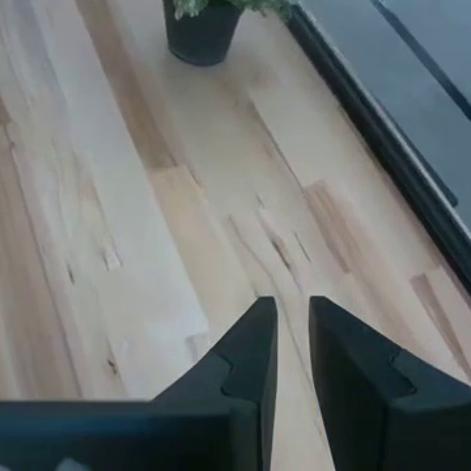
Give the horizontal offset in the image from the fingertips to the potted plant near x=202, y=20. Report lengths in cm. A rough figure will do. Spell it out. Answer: six centimetres to the left
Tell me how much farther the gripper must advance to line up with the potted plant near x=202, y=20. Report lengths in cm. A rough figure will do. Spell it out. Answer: thirty-six centimetres
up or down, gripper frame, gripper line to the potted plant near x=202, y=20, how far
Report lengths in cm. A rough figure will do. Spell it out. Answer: eleven centimetres up
